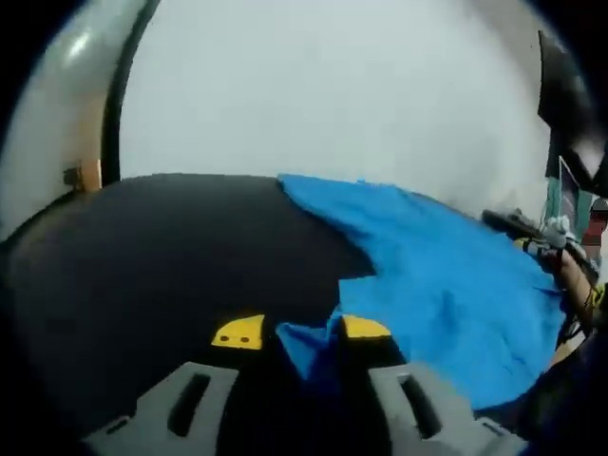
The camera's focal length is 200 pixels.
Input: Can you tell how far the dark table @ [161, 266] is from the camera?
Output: 5.8 in.
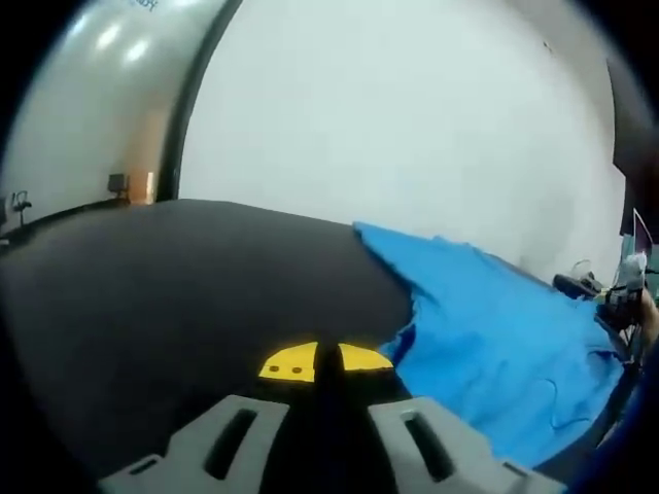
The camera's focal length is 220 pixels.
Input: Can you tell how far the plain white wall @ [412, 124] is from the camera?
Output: 22.4 in.
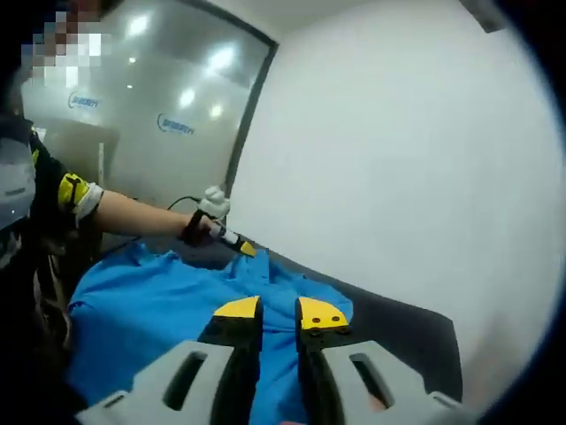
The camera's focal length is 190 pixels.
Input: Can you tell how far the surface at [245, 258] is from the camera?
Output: 16.9 in.
